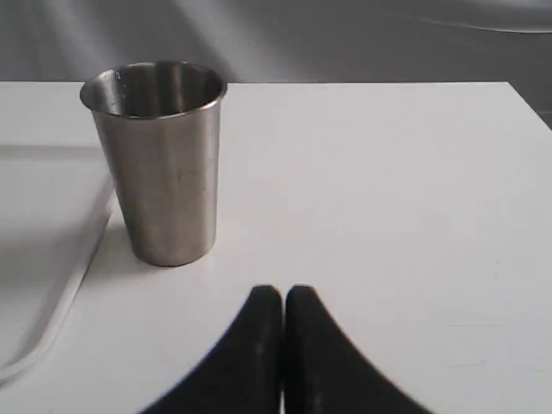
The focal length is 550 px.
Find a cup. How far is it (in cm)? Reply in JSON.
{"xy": [159, 161], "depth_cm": 33.0}
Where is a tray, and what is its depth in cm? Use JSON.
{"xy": [36, 296], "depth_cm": 35.1}
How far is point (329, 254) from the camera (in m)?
0.399
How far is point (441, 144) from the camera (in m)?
0.549
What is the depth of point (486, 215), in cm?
44.8
